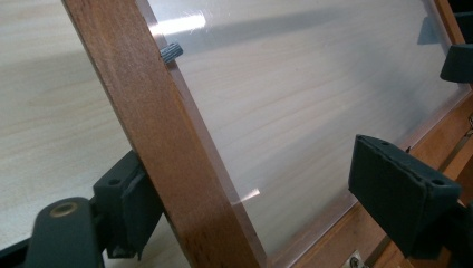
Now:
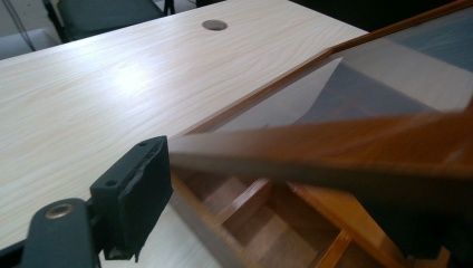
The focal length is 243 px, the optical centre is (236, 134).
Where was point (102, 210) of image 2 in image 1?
on the gripper
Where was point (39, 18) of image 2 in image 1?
out of view
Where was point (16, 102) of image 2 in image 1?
out of view
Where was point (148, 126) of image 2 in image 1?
hidden
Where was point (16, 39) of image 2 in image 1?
out of view
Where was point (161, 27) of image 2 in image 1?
out of view
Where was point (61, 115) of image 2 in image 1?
[14, 81]
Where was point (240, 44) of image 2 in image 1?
[333, 20]
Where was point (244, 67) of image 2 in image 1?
[341, 67]
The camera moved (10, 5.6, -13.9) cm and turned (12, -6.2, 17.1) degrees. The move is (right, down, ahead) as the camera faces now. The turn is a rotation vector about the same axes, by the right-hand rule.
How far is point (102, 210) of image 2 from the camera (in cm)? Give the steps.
Match in image 1: it moves with the camera, so can't triangulate
Depth ≈ 6.2 cm
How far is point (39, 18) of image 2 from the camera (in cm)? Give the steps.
Match in image 1: out of view, so can't triangulate
Depth ≈ 129.2 cm
